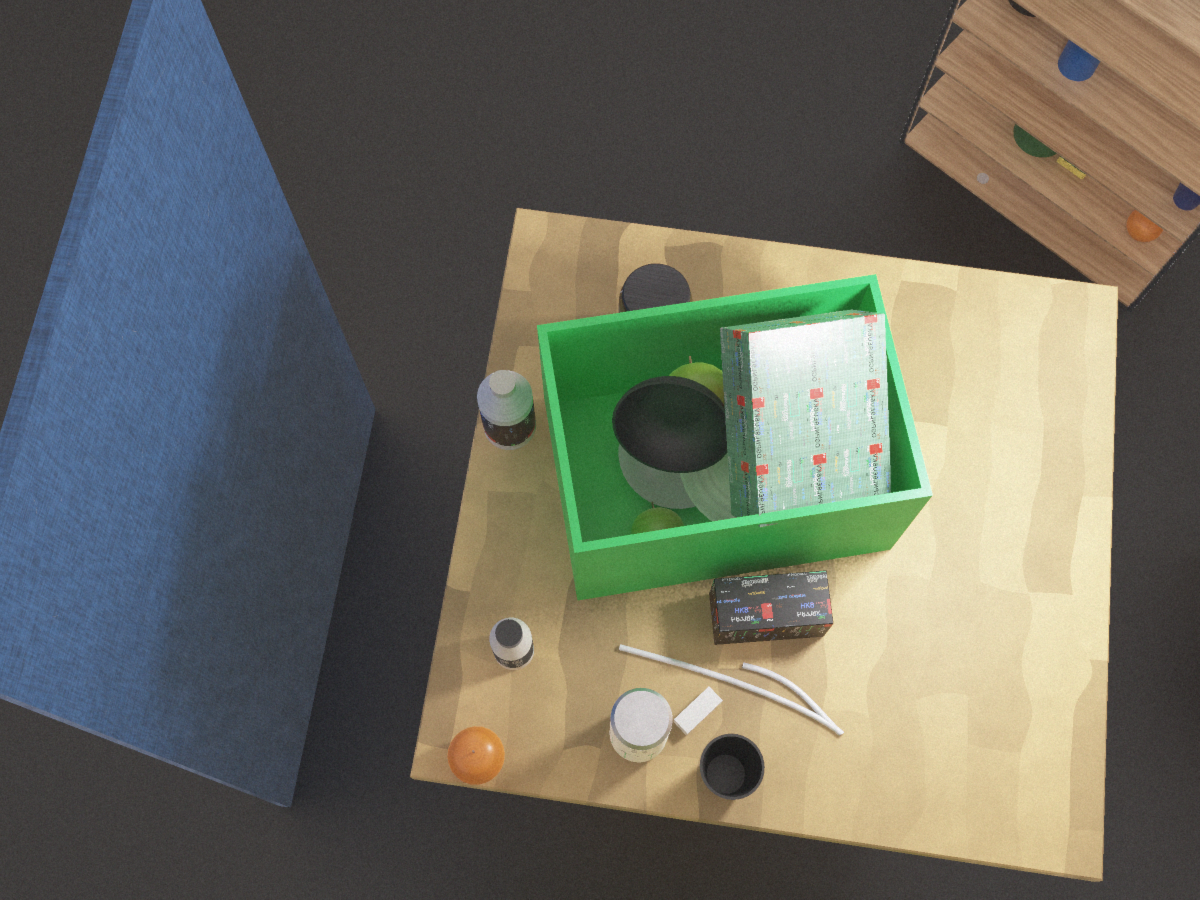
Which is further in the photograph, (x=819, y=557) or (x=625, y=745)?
(x=819, y=557)

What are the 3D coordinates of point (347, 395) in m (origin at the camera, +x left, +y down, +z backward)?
(0.442, -0.095, -2.424)

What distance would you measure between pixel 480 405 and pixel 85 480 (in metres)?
0.448

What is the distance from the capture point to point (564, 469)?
1457mm

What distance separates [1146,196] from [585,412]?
4.450 feet

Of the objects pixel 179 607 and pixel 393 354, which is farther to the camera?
pixel 393 354

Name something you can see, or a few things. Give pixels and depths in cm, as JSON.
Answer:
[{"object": "can", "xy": [640, 724], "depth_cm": 146.8}]

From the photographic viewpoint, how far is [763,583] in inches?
61.68

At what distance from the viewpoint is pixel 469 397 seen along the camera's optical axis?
2.681 m

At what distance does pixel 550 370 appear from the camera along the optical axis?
149.4 centimetres

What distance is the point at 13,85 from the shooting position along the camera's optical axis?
2.908 m

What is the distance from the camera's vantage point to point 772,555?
5.197 ft

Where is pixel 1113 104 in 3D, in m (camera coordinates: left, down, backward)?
(-0.898, -0.604, -2.420)

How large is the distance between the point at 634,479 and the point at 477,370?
1.085m

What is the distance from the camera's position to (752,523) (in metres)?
1.439

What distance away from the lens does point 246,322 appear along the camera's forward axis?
1.805 m

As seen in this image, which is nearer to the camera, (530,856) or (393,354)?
(530,856)

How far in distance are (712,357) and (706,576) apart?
0.262 m
